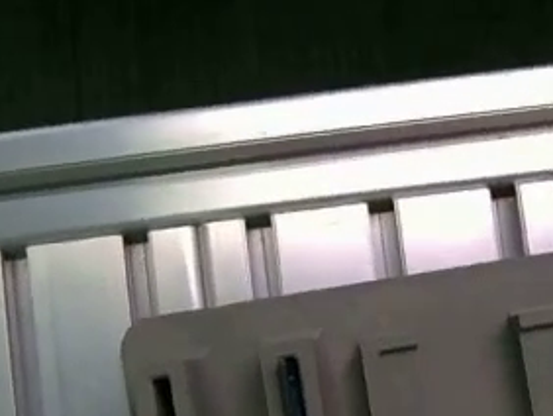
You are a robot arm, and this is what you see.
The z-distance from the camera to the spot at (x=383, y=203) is 25.0 cm.
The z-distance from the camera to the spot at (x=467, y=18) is 108.5 cm.
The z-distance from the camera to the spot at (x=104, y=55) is 111.0 cm.
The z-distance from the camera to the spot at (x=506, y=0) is 108.7 cm.
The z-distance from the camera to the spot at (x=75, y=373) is 24.4 cm.
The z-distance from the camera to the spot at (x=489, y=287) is 23.4 cm.
